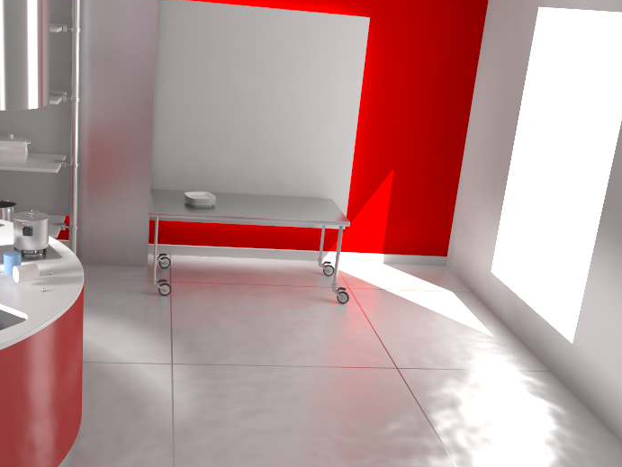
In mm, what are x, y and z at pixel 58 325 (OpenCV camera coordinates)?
(-1128, 409, 3518)

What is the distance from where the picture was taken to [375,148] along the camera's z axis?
7195mm

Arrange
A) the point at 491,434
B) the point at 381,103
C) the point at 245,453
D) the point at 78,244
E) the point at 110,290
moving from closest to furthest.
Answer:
the point at 245,453 < the point at 491,434 < the point at 110,290 < the point at 78,244 < the point at 381,103

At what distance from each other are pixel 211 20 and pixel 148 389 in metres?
3.08

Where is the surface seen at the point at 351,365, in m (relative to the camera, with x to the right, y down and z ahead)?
(0.27, 0.89, 5.34)

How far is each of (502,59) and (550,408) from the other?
2.97m

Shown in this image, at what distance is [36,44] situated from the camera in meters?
3.96

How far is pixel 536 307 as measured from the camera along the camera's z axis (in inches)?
233

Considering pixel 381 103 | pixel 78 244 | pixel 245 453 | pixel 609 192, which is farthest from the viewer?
pixel 381 103

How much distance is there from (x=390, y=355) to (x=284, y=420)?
124cm

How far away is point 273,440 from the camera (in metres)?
4.33

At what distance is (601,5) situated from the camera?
519 cm

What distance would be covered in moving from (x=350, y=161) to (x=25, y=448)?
4105 mm

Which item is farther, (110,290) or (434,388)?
(110,290)

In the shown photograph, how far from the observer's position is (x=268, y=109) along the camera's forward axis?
21.7 ft

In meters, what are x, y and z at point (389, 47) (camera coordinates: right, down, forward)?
(0.67, -1.61, 6.94)

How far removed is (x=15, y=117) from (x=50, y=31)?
2.40 feet

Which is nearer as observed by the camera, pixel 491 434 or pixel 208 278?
pixel 491 434

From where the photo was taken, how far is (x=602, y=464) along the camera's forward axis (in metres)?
4.46

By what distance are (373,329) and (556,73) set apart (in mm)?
2427

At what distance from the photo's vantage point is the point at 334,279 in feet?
21.0

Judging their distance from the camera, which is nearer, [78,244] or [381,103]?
[78,244]

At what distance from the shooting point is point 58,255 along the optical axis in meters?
4.21
